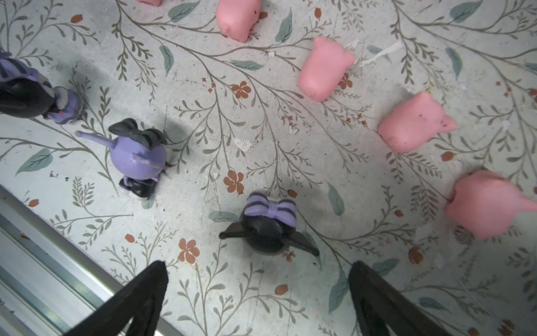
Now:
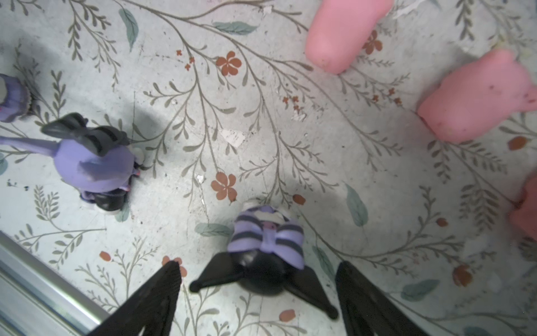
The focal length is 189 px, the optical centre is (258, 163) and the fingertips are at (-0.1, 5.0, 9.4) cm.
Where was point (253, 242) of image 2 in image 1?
[262, 208]
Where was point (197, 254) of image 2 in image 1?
[209, 237]
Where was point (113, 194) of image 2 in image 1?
[146, 183]
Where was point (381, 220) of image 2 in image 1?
[354, 211]
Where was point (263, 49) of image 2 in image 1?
[267, 81]
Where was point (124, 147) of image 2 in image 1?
[162, 146]
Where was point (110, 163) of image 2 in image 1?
[153, 156]
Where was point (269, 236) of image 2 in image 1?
[273, 206]
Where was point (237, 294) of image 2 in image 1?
[240, 271]
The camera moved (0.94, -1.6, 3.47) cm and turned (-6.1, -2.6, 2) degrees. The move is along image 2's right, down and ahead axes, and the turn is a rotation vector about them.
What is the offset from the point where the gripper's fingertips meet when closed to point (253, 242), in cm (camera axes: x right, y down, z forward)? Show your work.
In image 1: (262, 208)
Lens distortion: small
Corrected for the turn = (262, 208) rotated by (6.1, 2.6, -2) degrees = (272, 187)
Disparity in y = 187 - 242 = -55 px
Pixels from centre = 187 - 163 = 24 px
Depth = (focal length * move down - pixels from centre * move ahead) / disparity = (189 * (-1.6) - 24 * 3.47) / (-55) = (-302.4 - 83.28) / (-55) = -385.68 / (-55) = 7.0 cm
Right of the camera ≈ -0.2 cm
Down from the camera ≈ 2.7 cm
From the fingertips = (right, down, depth) - fingertips = (-0.2, 2.7, 7.0) - (-0.1, 5.0, 9.4) = (-0.1, -2.3, -2.4) cm
Is that point where the fingertips would close? no
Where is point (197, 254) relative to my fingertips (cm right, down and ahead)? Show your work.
In image 1: (209, 237)
Lens distortion: small
Corrected for the turn = (209, 237) rotated by (6.1, 2.6, -2) degrees = (222, 215)
Disparity in y = 215 - 254 = -39 px
Pixels from centre = 215 - 163 = 52 px
Depth = (focal length * move down - pixels from centre * move ahead) / disparity = (189 * (-1.6) - 52 * 3.47) / (-39) = (-302.4 - 180.44) / (-39) = -482.84 / (-39) = 12.4 cm
Right of the camera ≈ -4.0 cm
Down from the camera ≈ 5.6 cm
From the fingertips = (right, down, depth) - fingertips = (-4.0, 5.6, 12.4) - (-0.1, 5.0, 9.4) = (-3.9, 0.6, 3.0) cm
Is that point where the fingertips would close? no
